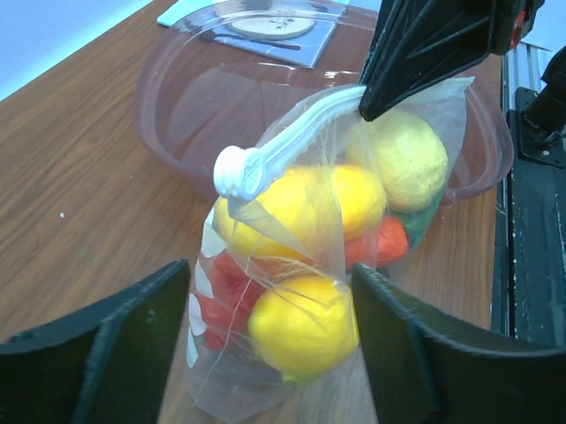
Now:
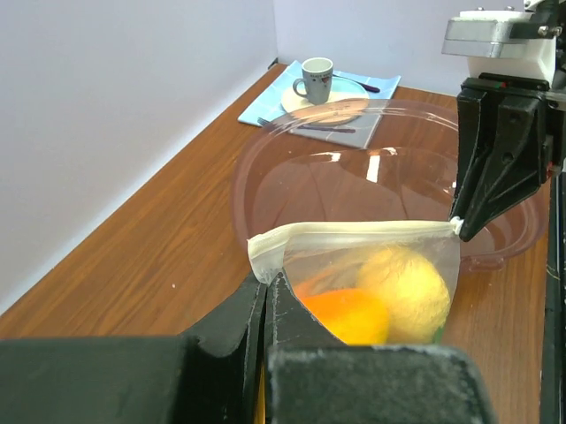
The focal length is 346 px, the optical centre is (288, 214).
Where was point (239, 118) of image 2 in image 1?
[159, 20]
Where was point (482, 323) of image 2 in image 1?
[435, 257]
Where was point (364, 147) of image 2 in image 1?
[311, 65]
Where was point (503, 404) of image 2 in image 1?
hidden
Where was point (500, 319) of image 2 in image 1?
[453, 253]
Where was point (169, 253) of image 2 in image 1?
[57, 173]
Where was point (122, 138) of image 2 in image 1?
out of view
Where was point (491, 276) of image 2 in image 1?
[444, 208]
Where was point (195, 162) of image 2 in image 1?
[99, 65]
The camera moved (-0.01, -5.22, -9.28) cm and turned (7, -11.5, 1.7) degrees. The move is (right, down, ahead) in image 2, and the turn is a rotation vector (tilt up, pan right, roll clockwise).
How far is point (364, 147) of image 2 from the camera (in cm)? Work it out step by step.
Match in image 1: (311, 65)
Lens distortion: small
Without the rotation = (311, 65) rotated by (-7, 11.5, -1.7) degrees = (376, 107)
Disparity in y = 107 - 147 = -40 px
Pixels from centre = 107 - 214 = -107 px
Depth = (focal length × move down - pixels from centre × move ahead) / disparity = (346 × (-5.22) - (-107) × (-9.28)) / (-40) = (-1806.12 - 992.96) / (-40) = -2799.08 / (-40) = 70.0 cm
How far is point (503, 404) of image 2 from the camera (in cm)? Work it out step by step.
Match in image 1: hidden, so can't triangulate
Estimated depth ≈ 39.6 cm
